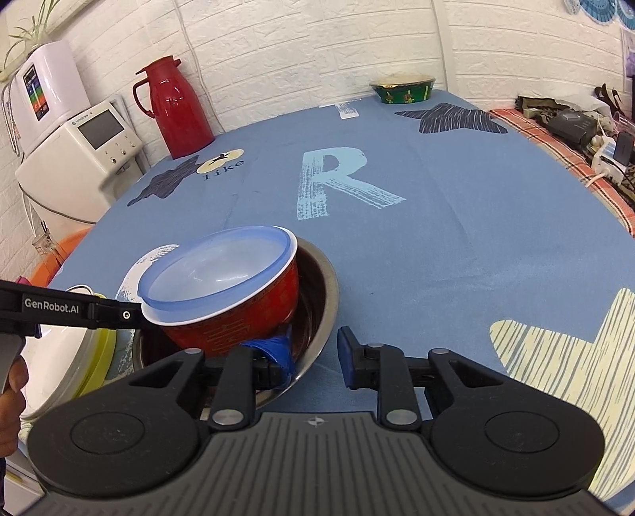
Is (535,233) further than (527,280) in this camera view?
Yes

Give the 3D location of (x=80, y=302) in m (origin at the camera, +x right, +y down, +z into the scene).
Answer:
(-0.123, 0.023, 0.116)

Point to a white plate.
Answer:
[55,362]

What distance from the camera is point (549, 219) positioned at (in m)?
0.217

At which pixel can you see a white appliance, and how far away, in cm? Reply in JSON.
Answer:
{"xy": [79, 159], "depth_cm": 58.7}

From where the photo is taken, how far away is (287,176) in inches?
15.95

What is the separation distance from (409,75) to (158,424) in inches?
32.56

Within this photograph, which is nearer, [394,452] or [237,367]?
[394,452]

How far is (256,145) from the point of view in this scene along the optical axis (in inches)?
22.62

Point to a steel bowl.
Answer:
(318, 293)

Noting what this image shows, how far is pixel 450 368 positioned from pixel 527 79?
99.1 cm

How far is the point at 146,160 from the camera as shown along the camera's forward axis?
84.5 cm

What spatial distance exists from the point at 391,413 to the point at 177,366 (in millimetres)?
63

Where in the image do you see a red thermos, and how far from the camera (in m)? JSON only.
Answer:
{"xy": [174, 107], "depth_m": 0.646}

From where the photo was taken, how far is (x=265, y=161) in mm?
481

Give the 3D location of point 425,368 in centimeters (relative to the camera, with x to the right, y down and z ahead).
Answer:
(3.4, 3.5, 8.5)

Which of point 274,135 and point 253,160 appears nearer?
point 253,160

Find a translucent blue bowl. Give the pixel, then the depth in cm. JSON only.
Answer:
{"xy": [222, 274], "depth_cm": 18.3}

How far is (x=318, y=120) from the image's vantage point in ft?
2.024

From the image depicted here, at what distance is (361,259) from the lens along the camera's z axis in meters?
0.244

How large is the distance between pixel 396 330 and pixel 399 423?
0.137 m

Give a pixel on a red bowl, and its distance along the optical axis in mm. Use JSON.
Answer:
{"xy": [238, 318], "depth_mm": 125}

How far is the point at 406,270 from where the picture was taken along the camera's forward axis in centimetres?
22.2
